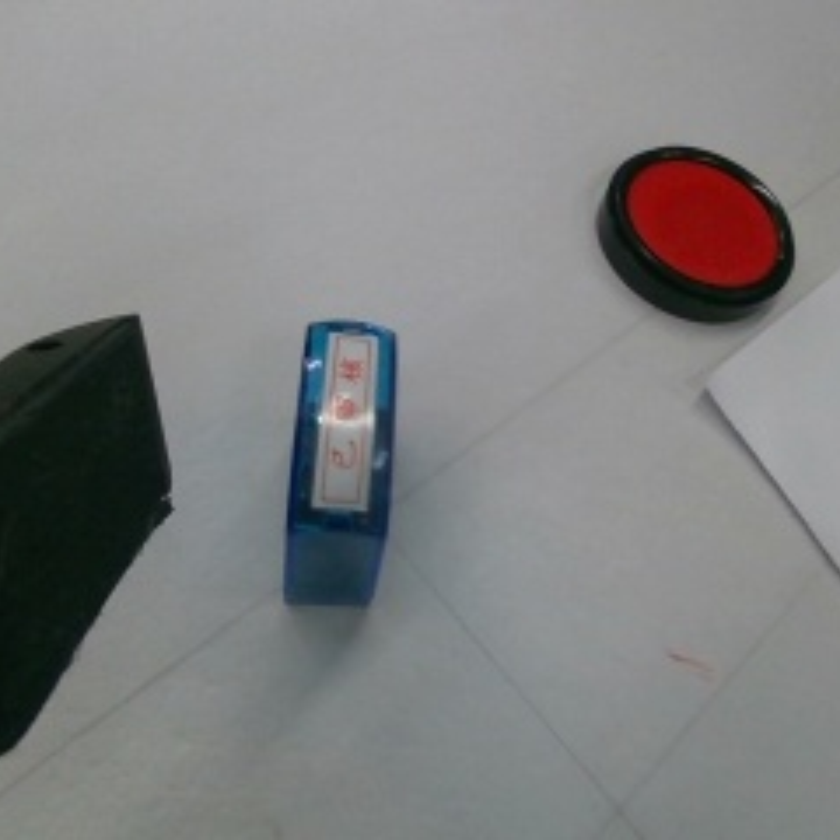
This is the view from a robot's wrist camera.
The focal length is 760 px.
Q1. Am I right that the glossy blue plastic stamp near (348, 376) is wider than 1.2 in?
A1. No

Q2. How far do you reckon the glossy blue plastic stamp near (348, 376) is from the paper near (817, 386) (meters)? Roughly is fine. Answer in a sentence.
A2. The paper near (817, 386) lies at a distance from the glossy blue plastic stamp near (348, 376) of about 0.17 m.

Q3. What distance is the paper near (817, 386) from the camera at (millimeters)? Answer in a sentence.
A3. Seen from the camera, the paper near (817, 386) lies at a depth of 249 mm.

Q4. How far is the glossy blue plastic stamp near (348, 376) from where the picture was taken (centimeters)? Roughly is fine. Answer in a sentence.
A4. In camera coordinates, the glossy blue plastic stamp near (348, 376) has a depth of 15 cm.

